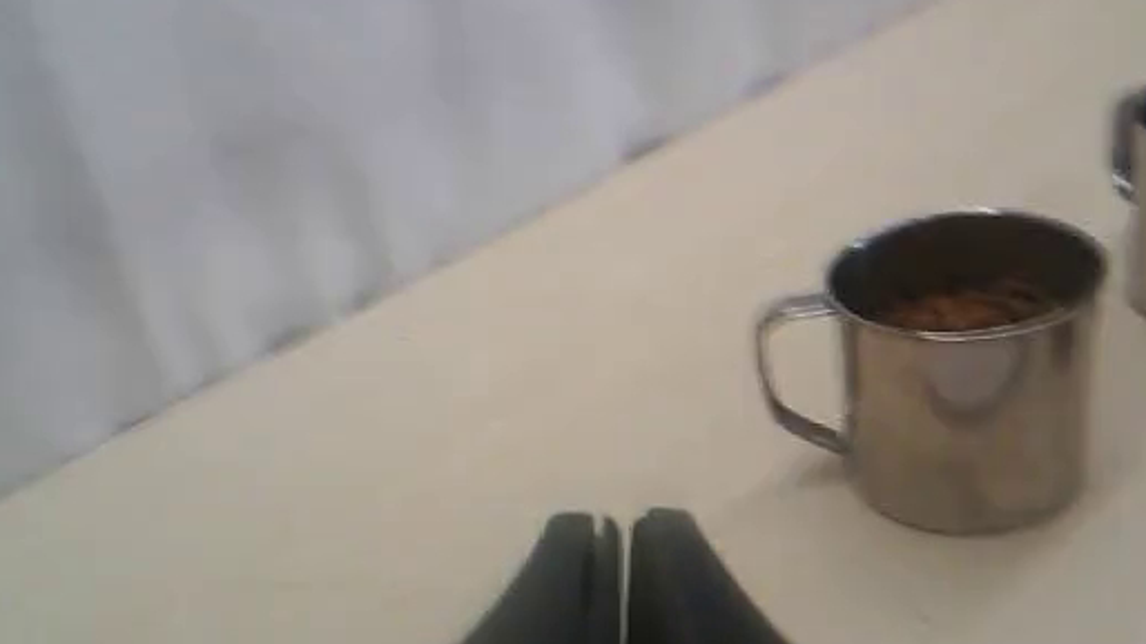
Input: Give me the width of the mug at pixel (959, 440), please. (Unit: cm)
Output: 10.8 cm.
Input: In this picture, how far from the camera is the mug at pixel (959, 440)? (Unit: cm)
Output: 35.5 cm.
